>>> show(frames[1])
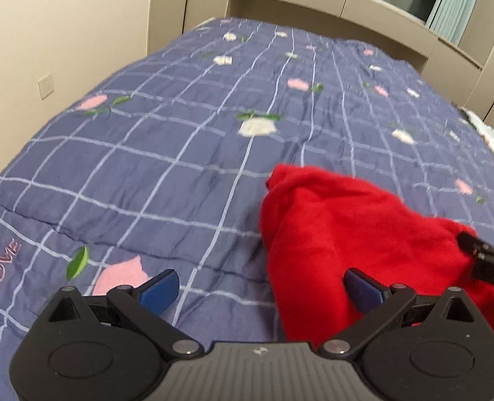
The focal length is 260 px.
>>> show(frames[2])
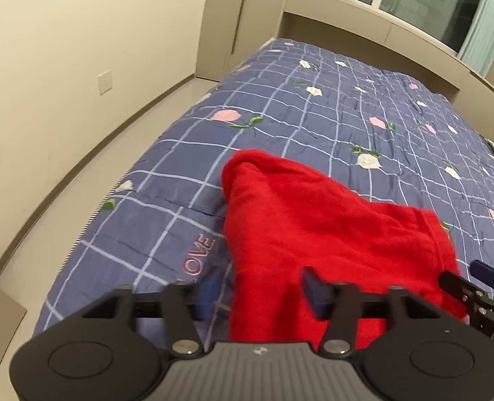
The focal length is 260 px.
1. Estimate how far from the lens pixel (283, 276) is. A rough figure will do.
About 0.15m.
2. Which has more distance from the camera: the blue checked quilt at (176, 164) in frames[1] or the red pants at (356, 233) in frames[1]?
The blue checked quilt.
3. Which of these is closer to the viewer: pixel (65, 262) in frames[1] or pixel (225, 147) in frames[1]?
Pixel (65, 262) in frames[1].
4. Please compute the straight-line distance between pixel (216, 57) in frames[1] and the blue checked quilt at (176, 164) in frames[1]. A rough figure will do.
About 0.36m.
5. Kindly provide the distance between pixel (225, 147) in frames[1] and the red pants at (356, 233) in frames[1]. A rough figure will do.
About 0.16m.
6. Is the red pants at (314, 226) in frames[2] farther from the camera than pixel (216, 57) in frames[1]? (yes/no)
No.
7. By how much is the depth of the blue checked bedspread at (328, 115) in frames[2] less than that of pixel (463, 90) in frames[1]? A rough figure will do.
0.75m.
